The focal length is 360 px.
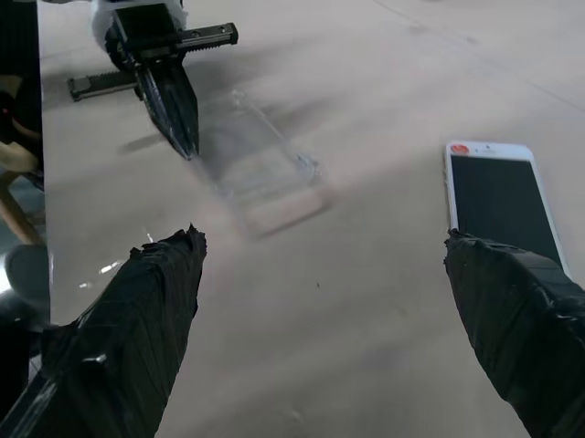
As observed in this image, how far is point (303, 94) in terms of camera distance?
0.992 ft

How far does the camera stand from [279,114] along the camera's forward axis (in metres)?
0.288

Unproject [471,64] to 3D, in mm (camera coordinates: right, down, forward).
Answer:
(163, -137, 317)

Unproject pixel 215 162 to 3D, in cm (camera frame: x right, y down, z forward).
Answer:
(-5.2, -4.0, 25.7)

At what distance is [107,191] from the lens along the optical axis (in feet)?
0.819

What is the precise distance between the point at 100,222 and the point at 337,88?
21.3 cm

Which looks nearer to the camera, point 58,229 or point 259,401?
point 259,401

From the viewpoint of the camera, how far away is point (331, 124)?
276 mm

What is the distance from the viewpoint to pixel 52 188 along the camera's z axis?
0.257 m

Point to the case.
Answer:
[260,163]

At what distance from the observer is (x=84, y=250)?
22.2 cm

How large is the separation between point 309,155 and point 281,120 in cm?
4.6

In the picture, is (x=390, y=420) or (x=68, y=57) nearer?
(x=390, y=420)

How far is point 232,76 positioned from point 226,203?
0.153 meters

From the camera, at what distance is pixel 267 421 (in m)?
0.148

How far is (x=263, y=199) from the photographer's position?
232 mm

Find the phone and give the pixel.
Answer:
[502,196]

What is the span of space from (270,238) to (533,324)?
15.8 centimetres

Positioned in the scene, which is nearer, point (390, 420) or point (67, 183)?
point (390, 420)
